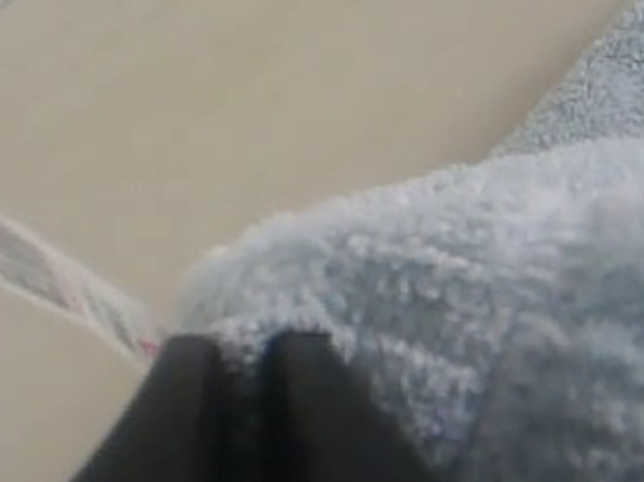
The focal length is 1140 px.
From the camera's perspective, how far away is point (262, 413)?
0.356 ft

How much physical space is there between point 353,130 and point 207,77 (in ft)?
0.216

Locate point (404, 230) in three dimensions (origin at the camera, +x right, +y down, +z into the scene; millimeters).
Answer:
(10, -1, 139)

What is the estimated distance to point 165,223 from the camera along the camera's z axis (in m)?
0.406

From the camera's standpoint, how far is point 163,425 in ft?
0.307

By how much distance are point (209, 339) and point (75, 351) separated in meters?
0.281

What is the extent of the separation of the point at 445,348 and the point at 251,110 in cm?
29.8

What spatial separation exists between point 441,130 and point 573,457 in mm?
277

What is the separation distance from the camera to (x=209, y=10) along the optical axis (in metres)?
0.457

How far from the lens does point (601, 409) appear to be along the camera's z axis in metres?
0.135

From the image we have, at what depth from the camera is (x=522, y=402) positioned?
0.450 feet

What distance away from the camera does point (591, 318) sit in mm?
139

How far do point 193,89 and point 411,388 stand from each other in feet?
1.038

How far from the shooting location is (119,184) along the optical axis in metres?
0.419

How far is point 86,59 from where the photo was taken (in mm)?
454

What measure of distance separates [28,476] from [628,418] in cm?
26.8

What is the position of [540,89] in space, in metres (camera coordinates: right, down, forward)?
(0.077, -0.054, 0.407)

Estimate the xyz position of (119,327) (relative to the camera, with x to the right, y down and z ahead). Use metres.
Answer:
(-0.069, 0.030, 0.386)
